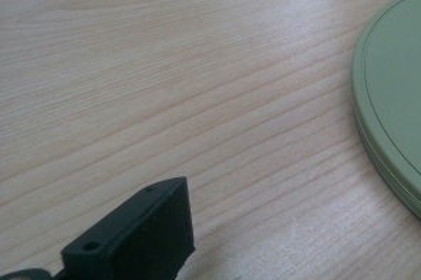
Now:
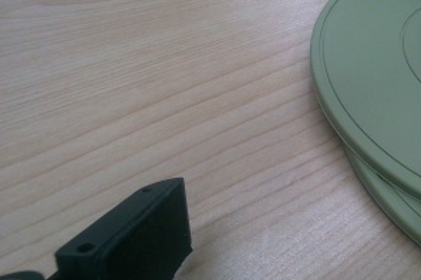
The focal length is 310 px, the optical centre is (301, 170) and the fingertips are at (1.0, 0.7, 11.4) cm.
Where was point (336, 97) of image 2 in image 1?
[368, 98]
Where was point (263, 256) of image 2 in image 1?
[293, 246]
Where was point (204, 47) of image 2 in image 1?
[223, 49]
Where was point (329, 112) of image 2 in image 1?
[359, 112]
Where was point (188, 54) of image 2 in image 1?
[209, 56]
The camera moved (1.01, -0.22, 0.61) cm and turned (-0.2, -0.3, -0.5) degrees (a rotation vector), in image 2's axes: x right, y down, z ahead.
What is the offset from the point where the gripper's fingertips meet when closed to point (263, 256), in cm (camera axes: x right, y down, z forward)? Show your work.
Match in image 1: (293, 246)
Lens distortion: small
Corrected for the turn = (293, 246) rotated by (0.2, 0.3, 0.5) degrees = (294, 245)
Parallax in x = 294 − 263 = 31 px
Pixels from centre = 294 − 301 = -7 px
Depth = (focal length × move right − pixels from centre × move ahead) ÷ parallax = (310 × 1.01 − (-7) × 0.61) ÷ 31 = (313.1 − (-4.27)) ÷ 31 = 317.37 ÷ 31 = 10.2 cm
Right of the camera = (x − centre x) × depth ÷ focal length = (263 − 301) × 10.2 ÷ 310 = -1.3 cm
Down from the camera = (y − centre y) × depth ÷ focal length = (256 − 170) × 10.2 ÷ 310 = 2.8 cm
Offset = (right, down, depth) − fingertips = (-1.3, 2.8, 10.2) − (1.0, 0.7, 11.4) = (-2.3, 2.1, -1.2) cm
Would closing now pinch that exact spot? maybe
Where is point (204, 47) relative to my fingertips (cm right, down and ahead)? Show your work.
Match in image 1: (223, 49)
Lens distortion: small
Corrected for the turn = (223, 49) rotated by (0.2, 0.3, 0.5) degrees = (226, 47)
Parallax in x = 226 − 204 = 22 px
Pixels from centre = 226 − 301 = -75 px
Depth = (focal length × move right − pixels from centre × move ahead) ÷ parallax = (310 × 1.01 − (-75) × 0.61) ÷ 22 = (313.1 − (-45.75)) ÷ 22 = 358.85 ÷ 22 = 16.3 cm
Right of the camera = (x − centre x) × depth ÷ focal length = (204 − 301) × 16.3 ÷ 310 = -5.1 cm
Down from the camera = (y − centre y) × depth ÷ focal length = (47 − 170) × 16.3 ÷ 310 = -6.5 cm
Offset = (right, down, depth) − fingertips = (-5.1, -6.5, 16.3) − (1.0, 0.7, 11.4) = (-6.1, -7.2, 4.9) cm
Would closing now pinch that exact spot? no
